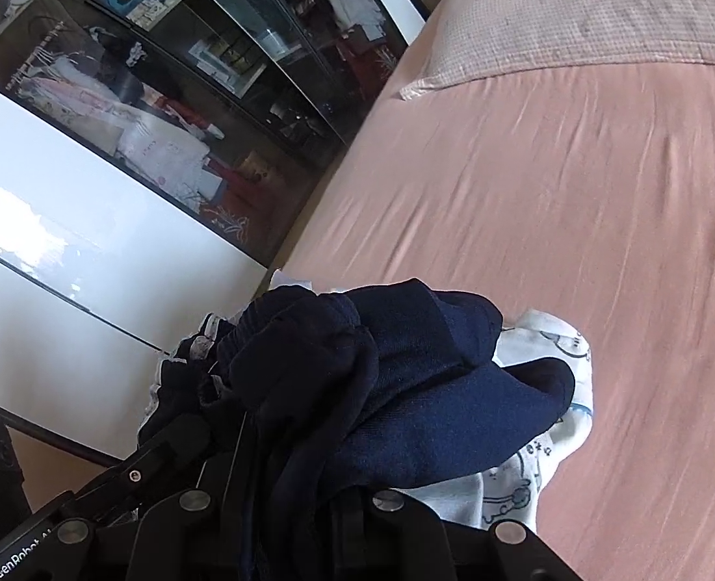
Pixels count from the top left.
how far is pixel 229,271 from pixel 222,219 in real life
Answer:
Straight line: 174 mm.
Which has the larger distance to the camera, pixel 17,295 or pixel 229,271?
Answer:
Probably pixel 229,271.
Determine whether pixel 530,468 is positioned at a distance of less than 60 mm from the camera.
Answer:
No
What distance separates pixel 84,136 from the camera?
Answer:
Around 885 mm.
